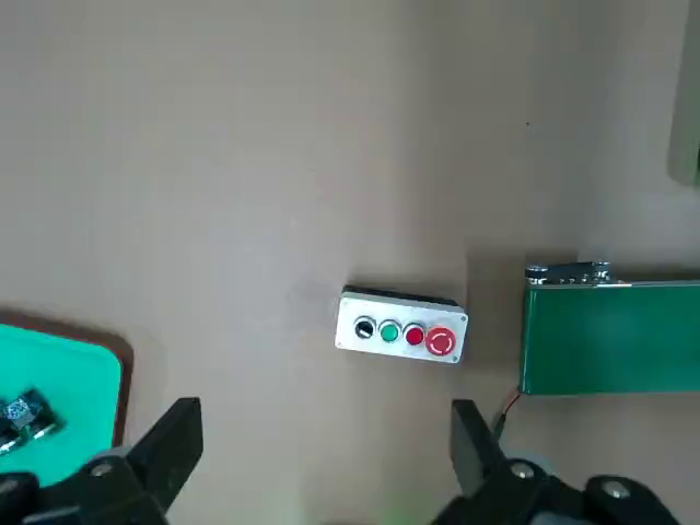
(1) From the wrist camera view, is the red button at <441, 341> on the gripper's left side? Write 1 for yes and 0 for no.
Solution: 0
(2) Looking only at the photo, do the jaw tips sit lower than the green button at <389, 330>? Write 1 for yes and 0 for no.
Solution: 1
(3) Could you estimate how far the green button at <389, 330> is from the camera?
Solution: 0.554 metres
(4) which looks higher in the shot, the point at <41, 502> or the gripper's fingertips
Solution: The gripper's fingertips
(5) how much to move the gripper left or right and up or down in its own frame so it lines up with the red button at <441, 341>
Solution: Right: 0.116 metres, down: 0.092 metres
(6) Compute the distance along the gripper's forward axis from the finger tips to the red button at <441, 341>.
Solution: 0.381 metres
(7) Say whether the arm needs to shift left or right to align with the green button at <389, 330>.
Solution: Right
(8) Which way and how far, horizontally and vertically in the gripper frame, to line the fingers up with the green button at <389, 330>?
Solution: Right: 0.051 metres, down: 0.081 metres
